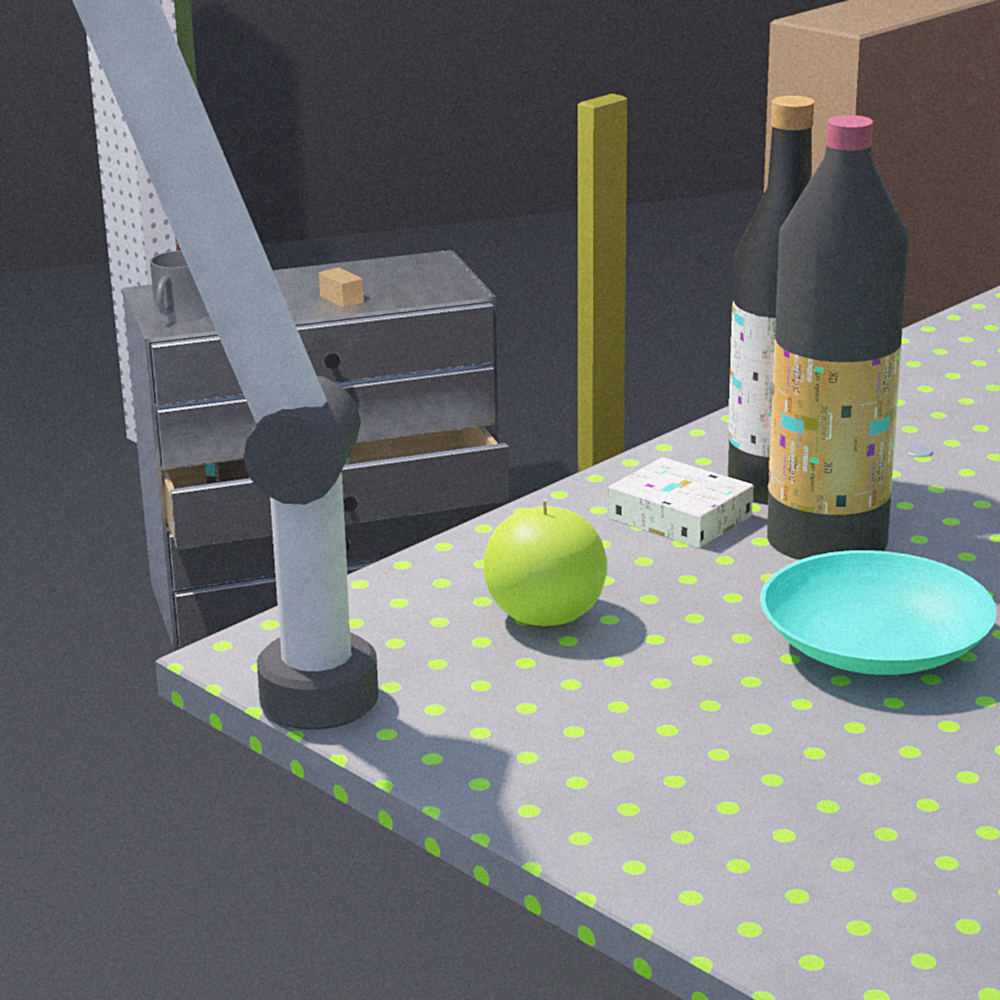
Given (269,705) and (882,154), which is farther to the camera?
(882,154)

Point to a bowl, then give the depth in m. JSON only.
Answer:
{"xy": [877, 611], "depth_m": 1.426}

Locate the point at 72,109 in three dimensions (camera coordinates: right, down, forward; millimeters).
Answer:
(-950, -868, 4666)

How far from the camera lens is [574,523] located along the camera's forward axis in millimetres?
1399

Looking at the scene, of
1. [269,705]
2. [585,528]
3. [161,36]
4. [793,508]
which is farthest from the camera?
[793,508]

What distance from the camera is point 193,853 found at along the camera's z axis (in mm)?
2679

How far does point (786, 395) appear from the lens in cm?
146.6

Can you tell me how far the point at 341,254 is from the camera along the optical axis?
15.903ft

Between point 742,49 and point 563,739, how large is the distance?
4.030 m

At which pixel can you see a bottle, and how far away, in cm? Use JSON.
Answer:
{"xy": [837, 355], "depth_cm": 143.1}

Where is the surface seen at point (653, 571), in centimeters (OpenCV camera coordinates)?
(10.9, 5.1, 149.4)

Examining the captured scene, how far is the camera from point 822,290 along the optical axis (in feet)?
4.643

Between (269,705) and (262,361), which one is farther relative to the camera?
(269,705)

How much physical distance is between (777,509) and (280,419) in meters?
0.438

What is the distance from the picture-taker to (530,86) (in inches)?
195.42

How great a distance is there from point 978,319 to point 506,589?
2.439ft

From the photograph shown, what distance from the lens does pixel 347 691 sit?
4.259 feet

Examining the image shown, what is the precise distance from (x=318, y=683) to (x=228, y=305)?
0.802 feet

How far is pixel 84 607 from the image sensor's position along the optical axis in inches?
129.57
